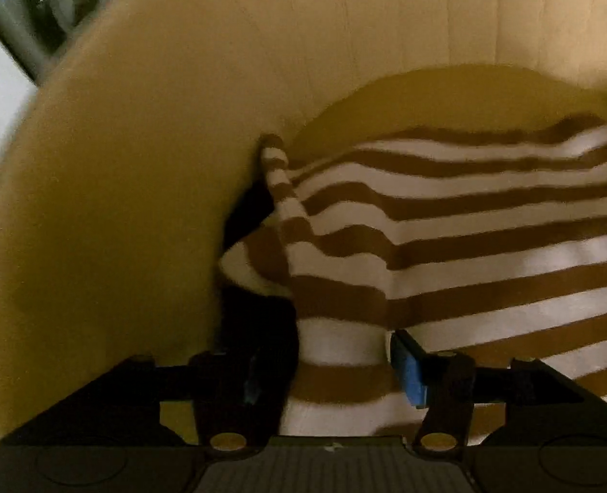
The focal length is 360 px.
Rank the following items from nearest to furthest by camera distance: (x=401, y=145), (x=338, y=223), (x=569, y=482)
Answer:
(x=569, y=482), (x=338, y=223), (x=401, y=145)

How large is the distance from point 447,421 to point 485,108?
0.266 meters

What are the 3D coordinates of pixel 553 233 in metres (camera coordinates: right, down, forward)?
(0.163, -0.010, 0.194)

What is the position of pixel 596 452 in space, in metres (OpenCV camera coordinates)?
(0.054, 0.039, 0.041)

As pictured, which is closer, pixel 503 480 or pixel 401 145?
pixel 503 480

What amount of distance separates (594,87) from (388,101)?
216 mm

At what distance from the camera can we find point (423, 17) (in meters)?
0.253

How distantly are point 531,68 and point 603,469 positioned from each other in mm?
345

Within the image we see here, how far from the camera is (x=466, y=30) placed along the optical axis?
255 millimetres

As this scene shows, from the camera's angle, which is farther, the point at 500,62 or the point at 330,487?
the point at 500,62

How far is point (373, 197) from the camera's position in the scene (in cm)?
20.7

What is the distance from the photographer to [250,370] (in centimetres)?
9.2

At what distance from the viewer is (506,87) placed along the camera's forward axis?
25.5cm

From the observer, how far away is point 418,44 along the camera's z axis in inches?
10.53

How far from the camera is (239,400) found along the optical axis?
77 mm

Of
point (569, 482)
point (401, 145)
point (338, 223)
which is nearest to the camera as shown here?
point (569, 482)

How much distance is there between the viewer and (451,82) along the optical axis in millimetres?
265

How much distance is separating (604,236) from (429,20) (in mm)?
227

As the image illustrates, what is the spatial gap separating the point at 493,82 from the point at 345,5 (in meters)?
0.144

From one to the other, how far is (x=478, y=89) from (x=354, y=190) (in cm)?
16.4

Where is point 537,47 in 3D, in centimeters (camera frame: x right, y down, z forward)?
(21.6, -19.1, 24.7)

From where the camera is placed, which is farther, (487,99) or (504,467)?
(487,99)

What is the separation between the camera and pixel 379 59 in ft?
0.913
